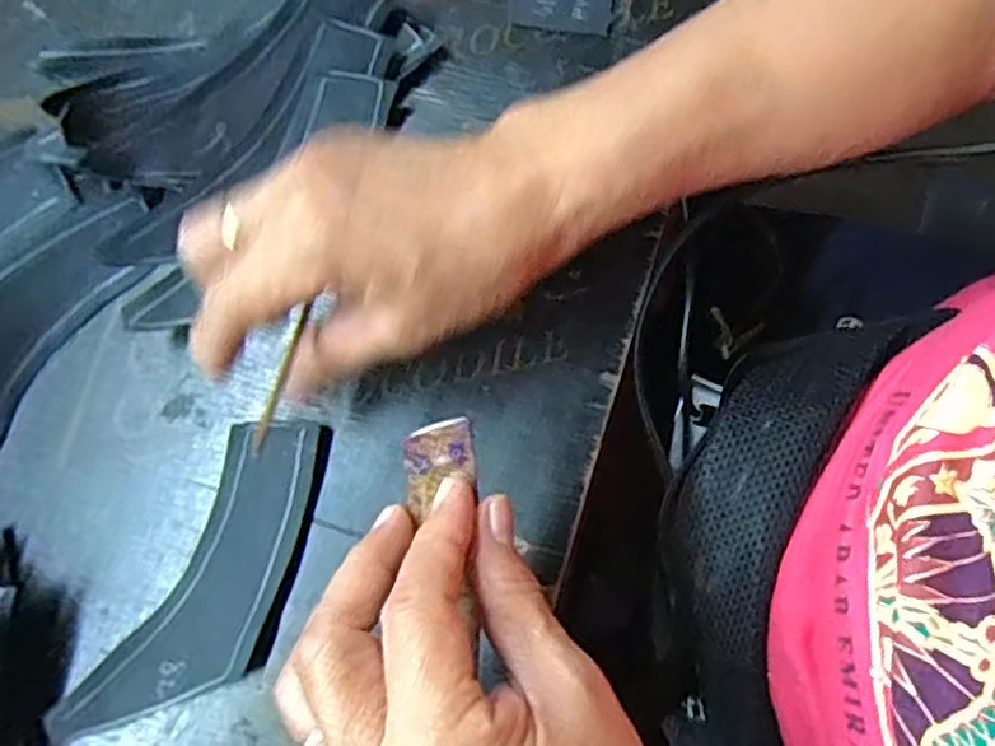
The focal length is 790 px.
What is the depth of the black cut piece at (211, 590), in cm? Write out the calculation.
Edge pixels: (297, 421), (100, 728)
Actual size ≈ 14.0 cm
Size in pixels = √((297 − 100)² + (728 − 421)²) = 365 px
Distance from the camera = focal length × actual size / size in pixels = 790 × 14.0 / 365 = 30.3 cm
